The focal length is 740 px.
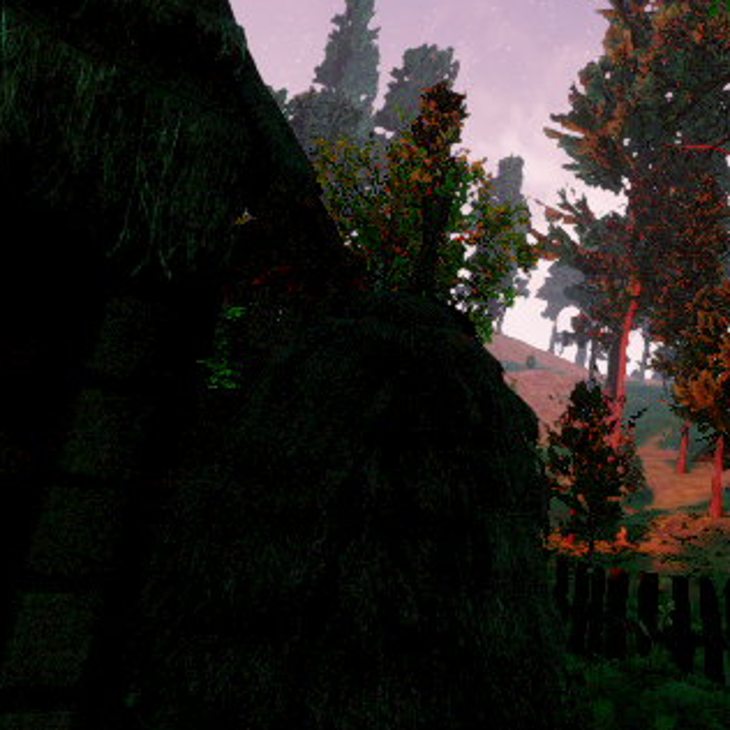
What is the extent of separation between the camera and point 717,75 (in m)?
61.5

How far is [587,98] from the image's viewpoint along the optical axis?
238 feet

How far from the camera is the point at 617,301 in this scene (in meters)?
65.5

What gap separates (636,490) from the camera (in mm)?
53872

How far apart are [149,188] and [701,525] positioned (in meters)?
35.0

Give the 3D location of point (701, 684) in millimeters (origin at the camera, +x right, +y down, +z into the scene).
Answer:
(3274, 3034, 7218)

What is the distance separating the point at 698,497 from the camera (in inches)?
1983

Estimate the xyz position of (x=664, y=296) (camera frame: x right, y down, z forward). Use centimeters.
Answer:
(2553, -599, 6013)

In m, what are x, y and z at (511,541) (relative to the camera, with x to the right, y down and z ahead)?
(1.01, 1.15, 5.05)

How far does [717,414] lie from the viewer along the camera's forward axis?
3281 centimetres

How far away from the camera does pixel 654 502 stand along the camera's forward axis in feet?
169

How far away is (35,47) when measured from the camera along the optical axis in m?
2.68

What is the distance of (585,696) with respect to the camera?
711cm
